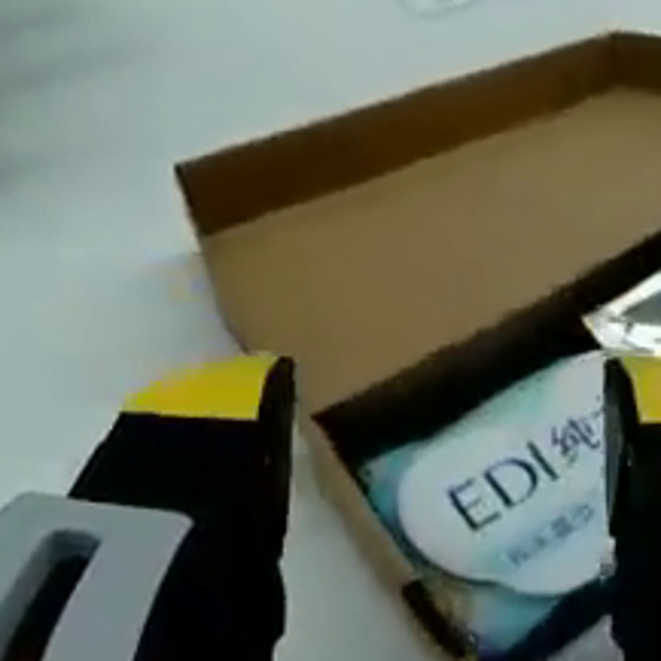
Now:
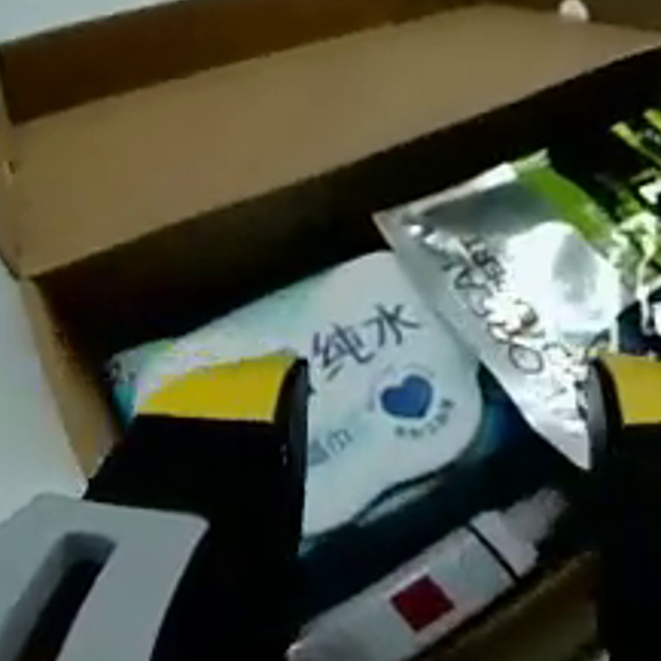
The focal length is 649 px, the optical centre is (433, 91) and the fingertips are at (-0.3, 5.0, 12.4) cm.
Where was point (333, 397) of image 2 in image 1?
[574, 480]
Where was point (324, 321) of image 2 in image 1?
[560, 414]
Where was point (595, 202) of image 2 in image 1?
out of view
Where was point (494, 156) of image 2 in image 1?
out of view
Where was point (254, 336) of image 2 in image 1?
[499, 429]
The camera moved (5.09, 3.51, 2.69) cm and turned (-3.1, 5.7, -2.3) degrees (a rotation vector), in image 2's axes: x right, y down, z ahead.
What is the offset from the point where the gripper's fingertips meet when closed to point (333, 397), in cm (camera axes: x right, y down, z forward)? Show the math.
In image 1: (574, 480)
Lens distortion: too large to triangulate
Depth by eye ≈ 17.1 cm
Right of the camera ≈ -2.9 cm
Down from the camera ≈ 8.9 cm
Offset = (right, down, depth) - fingertips = (-2.9, 8.9, 17.1) - (-0.3, 5.0, 12.4) = (-2.6, 3.9, 4.7) cm
Between the fingers? no
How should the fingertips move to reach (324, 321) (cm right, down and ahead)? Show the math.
In image 1: (560, 414)
Lens distortion: too large to triangulate
Depth by eye ≈ 18.8 cm
Right of the camera ≈ -3.3 cm
Down from the camera ≈ 7.1 cm
Offset = (right, down, depth) - fingertips = (-3.3, 7.1, 18.8) - (-0.3, 5.0, 12.4) = (-3.0, 2.1, 6.4) cm
Between the fingers? no
